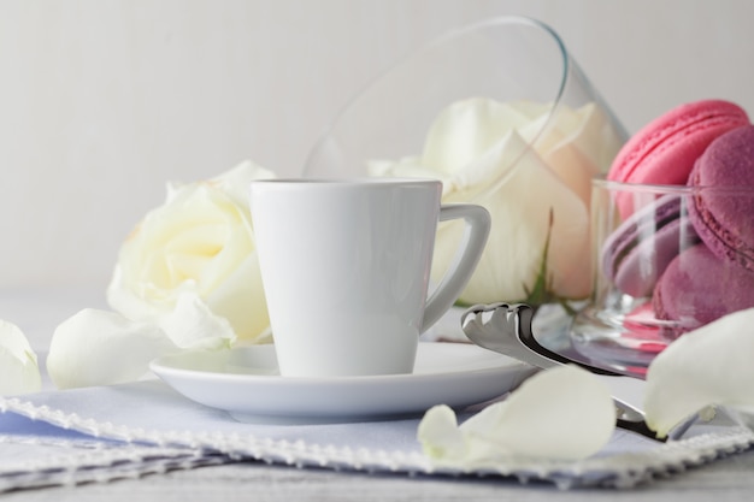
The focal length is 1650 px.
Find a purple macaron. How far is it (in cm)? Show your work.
Location: (647, 244)
Edges: (614, 283), (687, 199)
Size in the image = √((687 - 614)² + (283 - 199)²) = 111 px
Physical size ≈ 3.8 cm
Depth = focal length · physical size / size in the image = 1650 · 3.8 / 111 = 56.5 cm
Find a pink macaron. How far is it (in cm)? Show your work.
Location: (672, 145)
Edges: (616, 181), (735, 104)
Size in the image = √((735 - 616)² + (181 - 104)²) = 142 px
Physical size ≈ 5.0 cm
Depth = focal length · physical size / size in the image = 1650 · 5.0 / 142 = 58.1 cm
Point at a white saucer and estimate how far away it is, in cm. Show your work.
Location: (339, 394)
Edges: (158, 376), (530, 372)
Size in the image = √((530 - 158)² + (376 - 372)²) = 372 px
Physical size ≈ 10.5 cm
Depth = focal length · physical size / size in the image = 1650 · 10.5 / 372 = 46.6 cm
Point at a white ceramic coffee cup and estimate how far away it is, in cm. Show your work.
Location: (357, 270)
Edges: (270, 313), (482, 207)
Size in the image = √((482 - 270)² + (313 - 207)²) = 237 px
Physical size ≈ 7.1 cm
Depth = focal length · physical size / size in the image = 1650 · 7.1 / 237 = 49.4 cm
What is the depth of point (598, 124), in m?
0.68
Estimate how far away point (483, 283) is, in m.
0.63
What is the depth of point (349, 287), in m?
0.49
